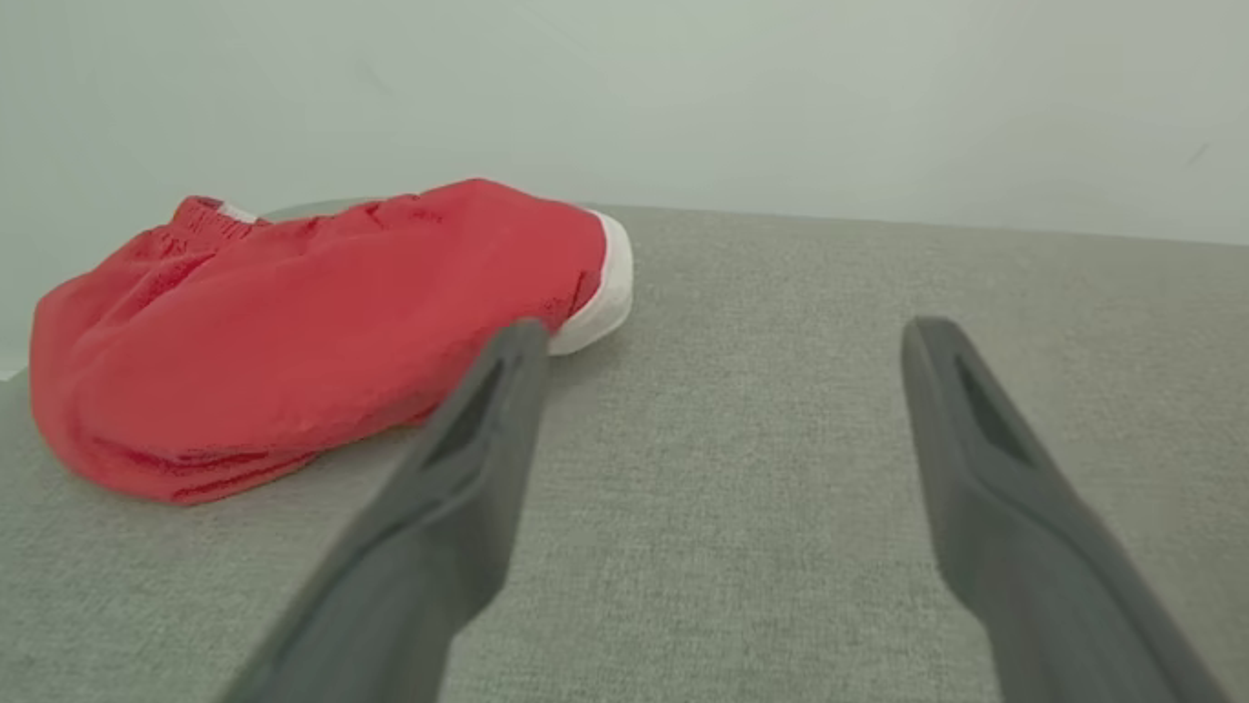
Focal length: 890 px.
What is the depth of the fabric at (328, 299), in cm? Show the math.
Real size ≈ 19.2 cm
Edge pixels: (35, 415), (572, 204)
Size in the image = √((572 - 35)² + (415 - 204)²) = 577 px
Distance = focal length · real size / size in the image = 890 · 19.2 / 577 = 29.6 cm
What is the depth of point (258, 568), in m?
0.254
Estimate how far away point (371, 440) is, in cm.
29.9
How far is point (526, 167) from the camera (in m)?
0.655
